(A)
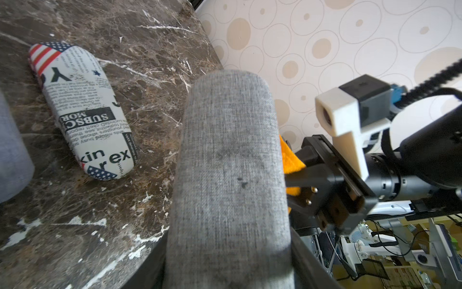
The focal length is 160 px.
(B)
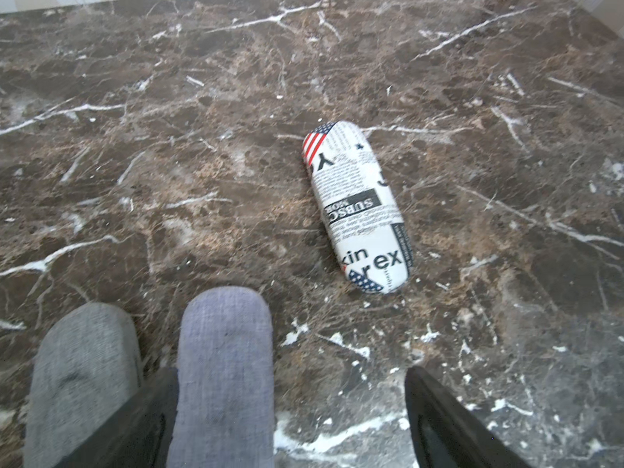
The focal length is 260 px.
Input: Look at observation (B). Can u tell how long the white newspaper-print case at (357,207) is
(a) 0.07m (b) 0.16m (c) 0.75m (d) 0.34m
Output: b
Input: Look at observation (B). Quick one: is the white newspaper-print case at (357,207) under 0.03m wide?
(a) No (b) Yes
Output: a
